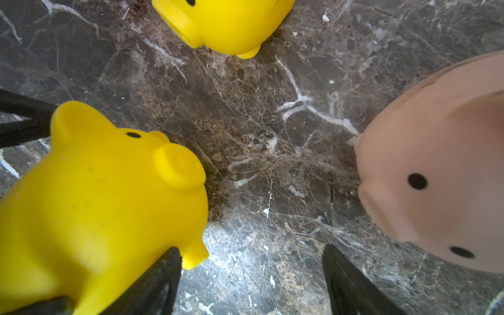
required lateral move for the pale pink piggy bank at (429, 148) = Right
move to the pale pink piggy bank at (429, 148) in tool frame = Right 8.3 cm, then up 5.4 cm, then forward 1.3 cm
